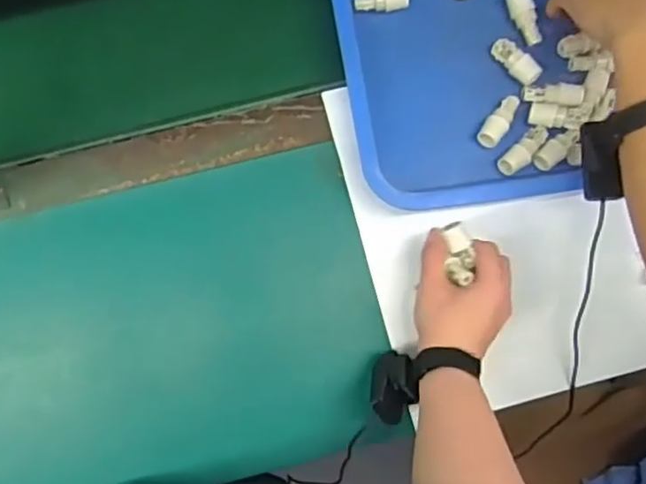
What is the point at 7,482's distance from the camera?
1.803ft

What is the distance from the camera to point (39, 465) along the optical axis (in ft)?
1.83

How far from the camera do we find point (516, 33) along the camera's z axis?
0.66 m

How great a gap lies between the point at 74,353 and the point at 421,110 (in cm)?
42.9

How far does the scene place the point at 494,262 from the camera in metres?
0.57

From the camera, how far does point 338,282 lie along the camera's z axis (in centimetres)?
63.4

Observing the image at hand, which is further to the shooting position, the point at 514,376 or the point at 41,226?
the point at 514,376

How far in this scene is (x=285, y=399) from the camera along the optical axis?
632 mm

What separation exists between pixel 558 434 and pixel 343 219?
0.40 meters

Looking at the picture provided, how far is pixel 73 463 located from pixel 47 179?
0.28 meters

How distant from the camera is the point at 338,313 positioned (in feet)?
2.08

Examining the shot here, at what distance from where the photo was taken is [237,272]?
2.091 ft

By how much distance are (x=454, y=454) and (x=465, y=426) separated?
27mm

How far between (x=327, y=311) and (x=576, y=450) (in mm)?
375

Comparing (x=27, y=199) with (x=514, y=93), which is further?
(x=514, y=93)

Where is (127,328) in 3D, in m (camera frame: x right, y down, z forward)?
(-0.200, 0.089, 0.606)

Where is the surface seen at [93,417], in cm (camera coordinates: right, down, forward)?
(-23.1, 17.6, 58.6)

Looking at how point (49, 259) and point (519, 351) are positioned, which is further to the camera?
point (519, 351)

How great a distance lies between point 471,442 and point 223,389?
27.4 cm

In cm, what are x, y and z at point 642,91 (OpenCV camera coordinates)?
(25.2, -11.8, 53.3)

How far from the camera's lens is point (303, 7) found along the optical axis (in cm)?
71.8
